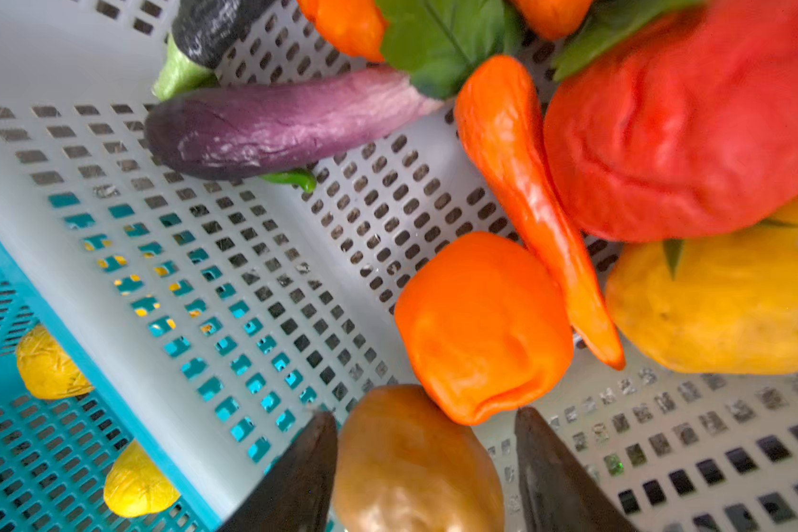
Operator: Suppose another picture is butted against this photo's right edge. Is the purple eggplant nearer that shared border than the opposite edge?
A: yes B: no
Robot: B
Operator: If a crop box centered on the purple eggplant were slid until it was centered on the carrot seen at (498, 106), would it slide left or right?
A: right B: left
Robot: A
